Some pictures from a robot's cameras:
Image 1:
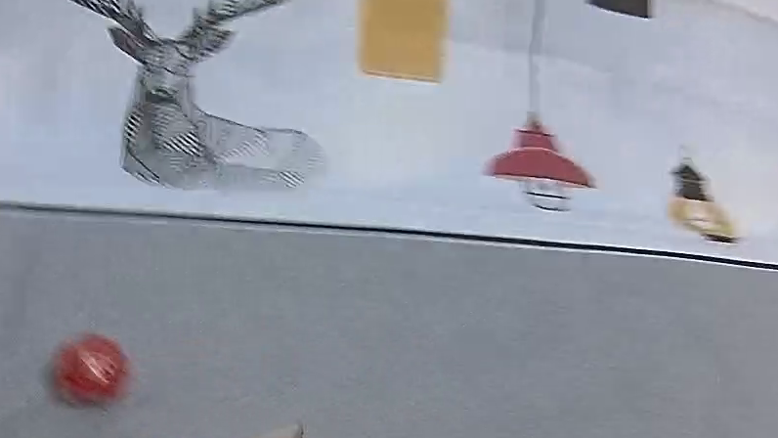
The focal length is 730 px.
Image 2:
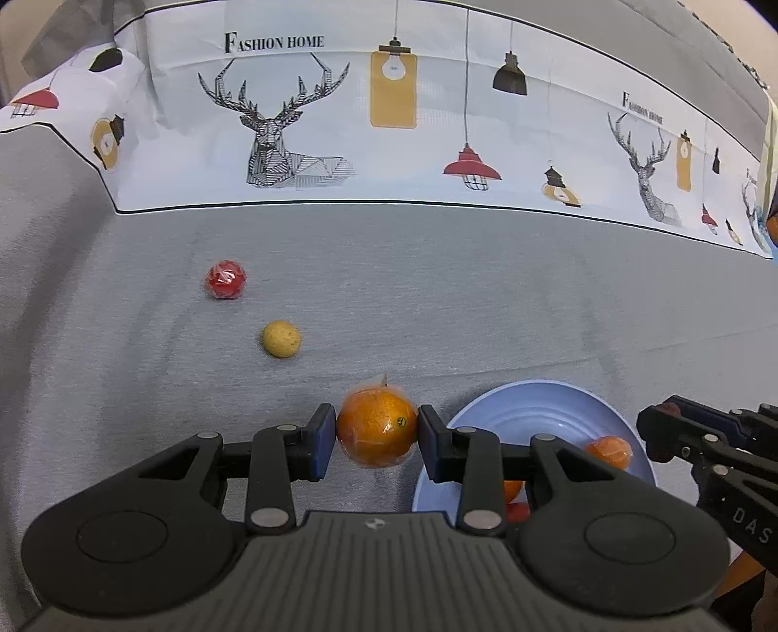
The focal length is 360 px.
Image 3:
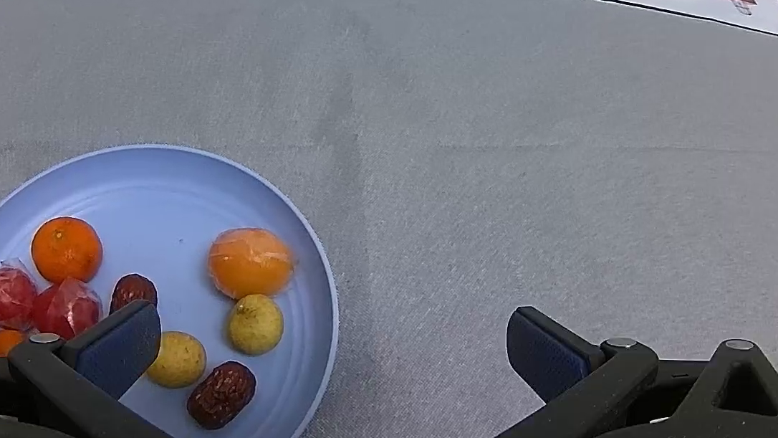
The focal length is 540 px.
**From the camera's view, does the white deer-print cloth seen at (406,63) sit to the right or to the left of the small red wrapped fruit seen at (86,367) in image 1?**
right

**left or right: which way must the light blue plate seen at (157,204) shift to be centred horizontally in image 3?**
right

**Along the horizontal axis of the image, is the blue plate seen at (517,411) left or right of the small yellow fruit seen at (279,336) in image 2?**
right

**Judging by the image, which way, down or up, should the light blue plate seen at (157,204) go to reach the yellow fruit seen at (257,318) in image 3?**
down

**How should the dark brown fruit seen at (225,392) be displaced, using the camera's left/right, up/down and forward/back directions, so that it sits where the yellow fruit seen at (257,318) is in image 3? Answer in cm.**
1.2 centimeters right, 2.9 centimeters up, 1.9 centimeters forward

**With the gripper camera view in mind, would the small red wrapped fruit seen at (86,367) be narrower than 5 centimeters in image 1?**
yes

